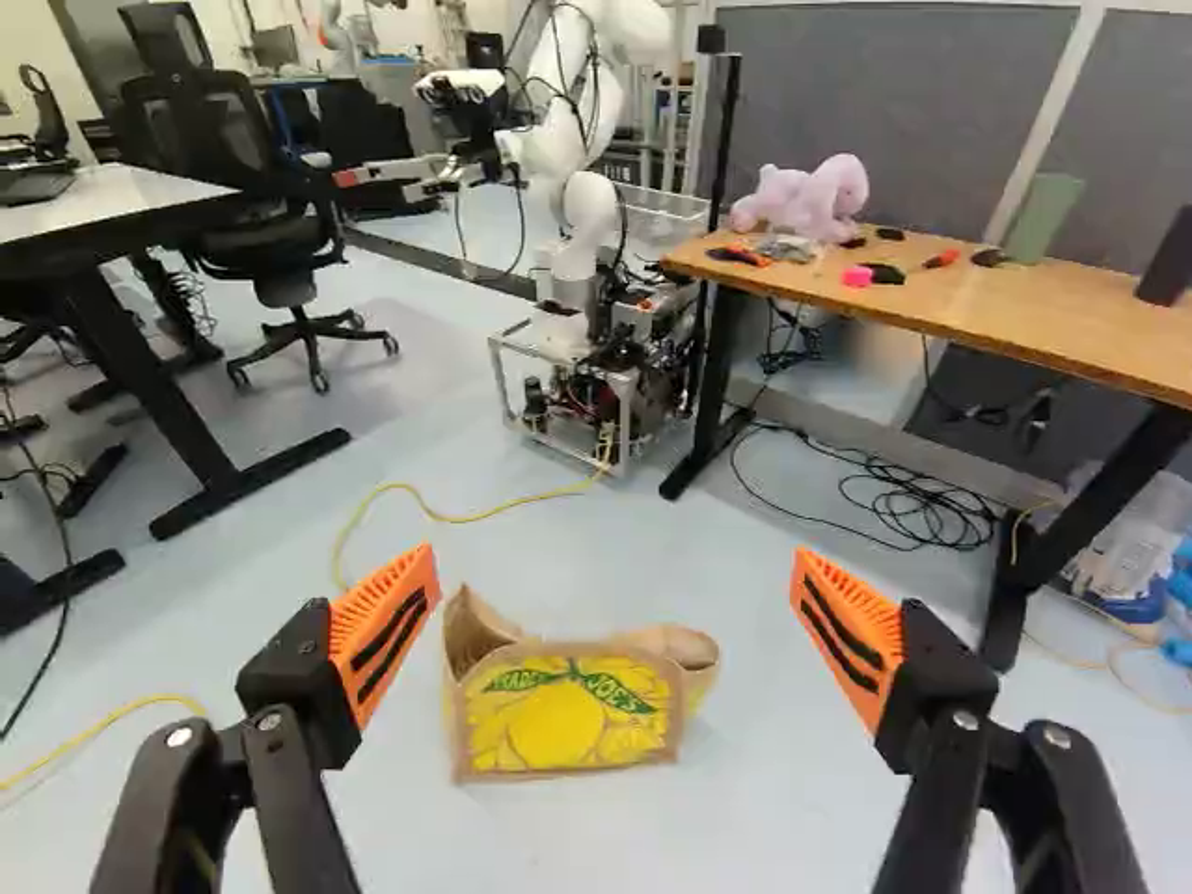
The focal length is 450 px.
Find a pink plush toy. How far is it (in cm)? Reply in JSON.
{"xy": [812, 205], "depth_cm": 96.8}
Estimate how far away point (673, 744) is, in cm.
80.3
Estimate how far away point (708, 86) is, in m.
1.266
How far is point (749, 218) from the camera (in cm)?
105.6
